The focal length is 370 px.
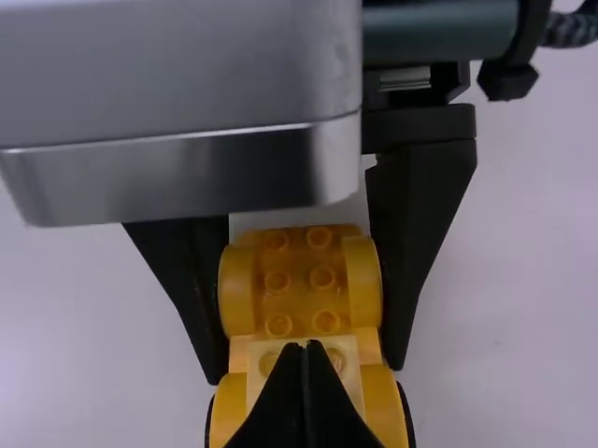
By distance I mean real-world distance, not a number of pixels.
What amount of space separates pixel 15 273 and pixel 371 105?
172mm

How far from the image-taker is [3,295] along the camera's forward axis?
159 mm

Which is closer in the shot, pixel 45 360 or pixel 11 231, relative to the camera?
pixel 45 360

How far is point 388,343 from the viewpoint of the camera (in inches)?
4.57

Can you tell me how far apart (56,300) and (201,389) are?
78 mm

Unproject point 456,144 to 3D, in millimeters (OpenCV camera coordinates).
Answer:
(39, -21, 92)

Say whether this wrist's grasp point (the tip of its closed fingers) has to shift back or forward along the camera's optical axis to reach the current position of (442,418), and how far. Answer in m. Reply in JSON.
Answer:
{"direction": "forward", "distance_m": 0.029}

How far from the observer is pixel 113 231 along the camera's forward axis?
0.17 meters

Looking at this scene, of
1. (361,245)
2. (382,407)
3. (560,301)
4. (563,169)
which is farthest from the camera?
(563,169)

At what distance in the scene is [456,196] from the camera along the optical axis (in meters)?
0.10

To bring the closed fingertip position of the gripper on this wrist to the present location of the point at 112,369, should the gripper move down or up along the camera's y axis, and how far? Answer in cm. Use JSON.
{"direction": "down", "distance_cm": 1.9}

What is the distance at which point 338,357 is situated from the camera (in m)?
0.10

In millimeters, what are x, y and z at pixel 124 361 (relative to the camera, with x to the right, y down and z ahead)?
(-68, 52, 141)

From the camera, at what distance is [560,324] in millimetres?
137

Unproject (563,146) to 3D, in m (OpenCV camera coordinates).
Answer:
(0.131, -0.041, 0.180)

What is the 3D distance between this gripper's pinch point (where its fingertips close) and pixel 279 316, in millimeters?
18

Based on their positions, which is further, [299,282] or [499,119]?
[499,119]

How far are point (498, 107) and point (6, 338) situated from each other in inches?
10.12

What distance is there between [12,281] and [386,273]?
6.43 inches

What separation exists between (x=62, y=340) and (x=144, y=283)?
3.8 cm

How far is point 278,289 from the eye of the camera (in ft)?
0.37

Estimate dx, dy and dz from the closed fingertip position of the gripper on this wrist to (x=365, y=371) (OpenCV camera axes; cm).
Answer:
(1.7, 0.5, 0.6)

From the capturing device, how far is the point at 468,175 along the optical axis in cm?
9.5

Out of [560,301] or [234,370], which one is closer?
[234,370]

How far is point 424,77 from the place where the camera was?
0.09 m

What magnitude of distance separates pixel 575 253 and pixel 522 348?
0.05 m

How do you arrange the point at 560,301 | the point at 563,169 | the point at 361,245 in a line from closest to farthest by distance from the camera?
1. the point at 361,245
2. the point at 560,301
3. the point at 563,169
